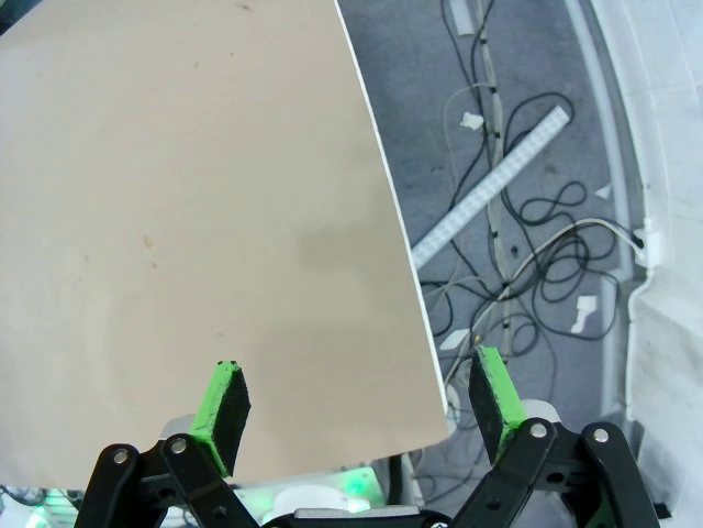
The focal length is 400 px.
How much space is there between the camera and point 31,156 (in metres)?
0.307

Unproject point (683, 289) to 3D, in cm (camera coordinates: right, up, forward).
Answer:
(113.6, -5.9, 102.7)

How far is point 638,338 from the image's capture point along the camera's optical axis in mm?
1285

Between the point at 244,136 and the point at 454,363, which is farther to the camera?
the point at 454,363

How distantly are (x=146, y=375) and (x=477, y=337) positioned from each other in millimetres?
1226

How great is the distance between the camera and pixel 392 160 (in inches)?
48.39

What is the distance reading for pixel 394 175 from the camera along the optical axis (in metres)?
1.243

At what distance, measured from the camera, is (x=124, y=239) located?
33.4cm

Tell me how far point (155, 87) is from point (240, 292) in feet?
0.667

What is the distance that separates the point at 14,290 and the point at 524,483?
0.508m

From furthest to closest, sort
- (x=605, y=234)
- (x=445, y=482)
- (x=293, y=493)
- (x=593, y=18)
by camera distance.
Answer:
1. (x=445, y=482)
2. (x=605, y=234)
3. (x=593, y=18)
4. (x=293, y=493)

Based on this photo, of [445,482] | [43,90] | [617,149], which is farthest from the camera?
[445,482]

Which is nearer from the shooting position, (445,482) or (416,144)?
(416,144)

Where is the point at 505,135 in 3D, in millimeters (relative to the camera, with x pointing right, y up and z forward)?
(510, 453, 1206)

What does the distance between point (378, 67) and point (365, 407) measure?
1093 millimetres

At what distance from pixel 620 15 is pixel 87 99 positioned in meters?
1.443

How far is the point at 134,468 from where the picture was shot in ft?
0.276

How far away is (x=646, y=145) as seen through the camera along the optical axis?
1051mm

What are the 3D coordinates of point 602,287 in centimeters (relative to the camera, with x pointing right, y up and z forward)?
(98.3, -5.9, 135.4)

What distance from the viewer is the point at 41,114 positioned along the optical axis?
0.296m

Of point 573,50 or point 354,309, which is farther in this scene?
point 573,50

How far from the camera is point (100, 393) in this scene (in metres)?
0.379

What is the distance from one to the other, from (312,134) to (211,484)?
0.285 meters
